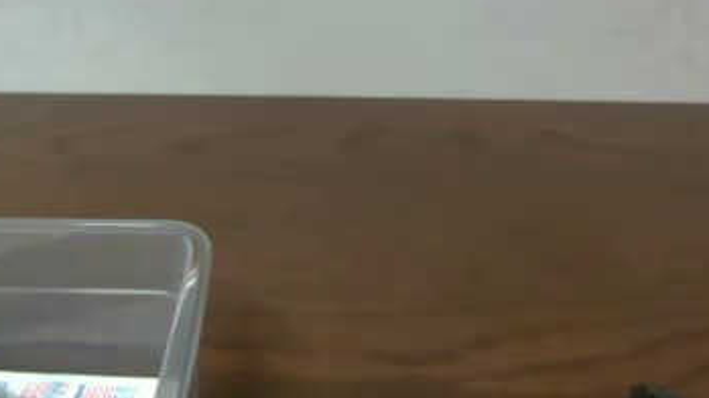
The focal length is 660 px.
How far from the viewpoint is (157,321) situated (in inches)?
10.95

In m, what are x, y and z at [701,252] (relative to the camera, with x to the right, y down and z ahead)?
(0.212, 0.033, 0.425)

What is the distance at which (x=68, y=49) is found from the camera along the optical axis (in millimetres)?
601

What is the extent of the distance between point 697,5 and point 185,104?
1.475 feet

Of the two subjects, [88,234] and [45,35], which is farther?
[45,35]

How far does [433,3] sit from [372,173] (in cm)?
18.3

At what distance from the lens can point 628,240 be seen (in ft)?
1.420

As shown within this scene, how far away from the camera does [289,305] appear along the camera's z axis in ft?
1.200

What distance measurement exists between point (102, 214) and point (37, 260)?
17.2 cm

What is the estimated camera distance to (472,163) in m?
0.514

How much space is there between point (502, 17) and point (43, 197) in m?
0.406

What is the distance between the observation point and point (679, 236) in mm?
440

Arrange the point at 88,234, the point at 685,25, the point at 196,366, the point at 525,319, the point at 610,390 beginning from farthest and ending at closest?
1. the point at 685,25
2. the point at 525,319
3. the point at 610,390
4. the point at 88,234
5. the point at 196,366

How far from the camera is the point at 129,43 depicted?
0.596 meters

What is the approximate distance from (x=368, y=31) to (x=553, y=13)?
0.522ft

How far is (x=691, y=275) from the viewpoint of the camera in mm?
404

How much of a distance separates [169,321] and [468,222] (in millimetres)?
229

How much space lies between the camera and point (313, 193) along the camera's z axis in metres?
0.467

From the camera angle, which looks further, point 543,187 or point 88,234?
point 543,187

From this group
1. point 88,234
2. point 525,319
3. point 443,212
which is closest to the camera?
point 88,234

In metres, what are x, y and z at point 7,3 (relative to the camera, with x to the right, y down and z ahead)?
(-0.322, -0.182, 0.579)

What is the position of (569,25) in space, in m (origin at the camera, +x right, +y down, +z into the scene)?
(0.185, -0.151, 0.590)

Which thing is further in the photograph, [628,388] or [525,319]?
[525,319]
